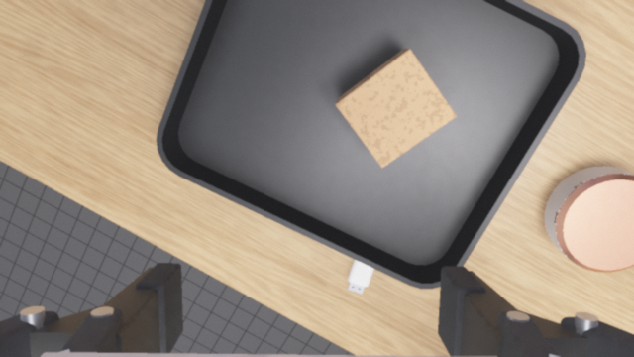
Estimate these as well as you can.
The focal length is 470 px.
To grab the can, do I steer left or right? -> Right for the can.
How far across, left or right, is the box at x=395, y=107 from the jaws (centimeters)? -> Something like 6.1 cm right.
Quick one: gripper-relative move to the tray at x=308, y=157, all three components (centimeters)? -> 0.4 cm left, 1.2 cm up and 28.1 cm forward to get there.
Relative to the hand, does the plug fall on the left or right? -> My answer: right.
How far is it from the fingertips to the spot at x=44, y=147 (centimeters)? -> Distance is 39.8 cm.
